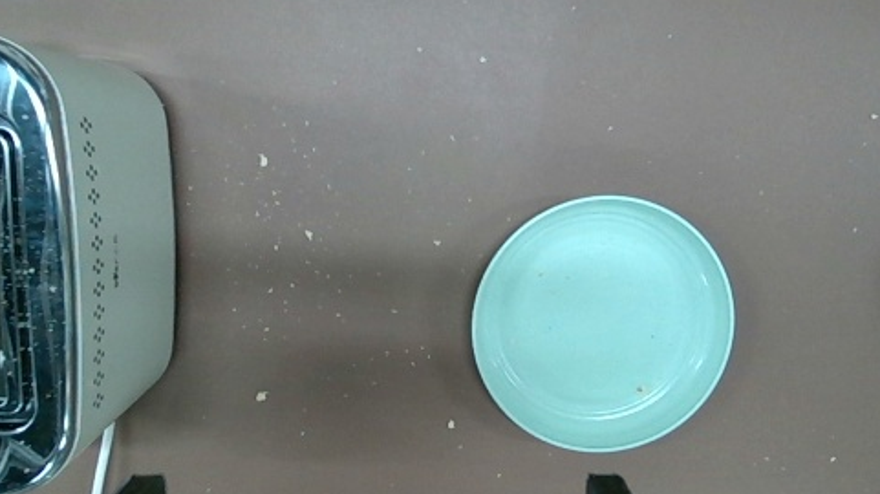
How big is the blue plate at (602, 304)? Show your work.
Physical size: about 19.9 cm
Edge pixels: (472, 323), (732, 323)
Size in the image = 732 - 472 = 260 px
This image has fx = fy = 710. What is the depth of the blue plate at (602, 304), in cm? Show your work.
Distance from the camera = focal length * physical size / size in the image = 710 * 19.9 / 260 = 54.3 cm
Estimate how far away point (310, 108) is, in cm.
53.5
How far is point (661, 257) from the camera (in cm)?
54.4
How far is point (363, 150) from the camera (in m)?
0.539
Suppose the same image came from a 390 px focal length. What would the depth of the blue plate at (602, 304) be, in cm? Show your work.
Distance from the camera = focal length * physical size / size in the image = 390 * 19.9 / 260 = 29.8 cm
